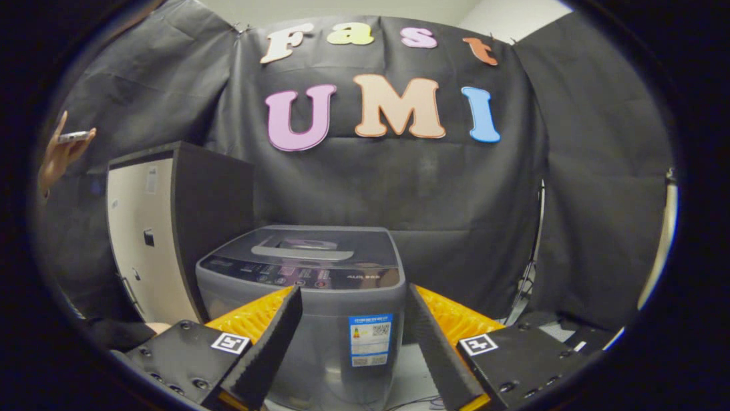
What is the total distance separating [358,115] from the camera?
0.71m

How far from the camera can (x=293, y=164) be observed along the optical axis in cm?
75.7

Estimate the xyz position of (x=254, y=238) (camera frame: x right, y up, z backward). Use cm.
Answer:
(-25.9, -9.0, -46.2)

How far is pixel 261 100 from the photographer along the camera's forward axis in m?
0.73

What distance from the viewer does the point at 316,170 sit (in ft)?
2.48

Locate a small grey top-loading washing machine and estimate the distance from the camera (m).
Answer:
(311, 296), 0.274 m

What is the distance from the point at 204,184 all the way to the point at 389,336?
46.4 cm

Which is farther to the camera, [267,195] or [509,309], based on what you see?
[509,309]

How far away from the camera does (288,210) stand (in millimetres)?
766

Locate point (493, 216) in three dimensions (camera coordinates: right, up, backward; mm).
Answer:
(507, -52, -760)

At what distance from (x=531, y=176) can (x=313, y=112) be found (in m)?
0.97

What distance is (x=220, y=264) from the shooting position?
1.028ft

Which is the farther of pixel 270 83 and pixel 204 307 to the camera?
pixel 270 83

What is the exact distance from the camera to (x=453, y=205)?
0.75 meters

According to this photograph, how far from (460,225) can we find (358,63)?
836mm

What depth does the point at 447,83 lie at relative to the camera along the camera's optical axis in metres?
0.72

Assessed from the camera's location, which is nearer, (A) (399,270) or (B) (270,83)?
(A) (399,270)

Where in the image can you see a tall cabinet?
(160, 234)

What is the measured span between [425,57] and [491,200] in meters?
0.75
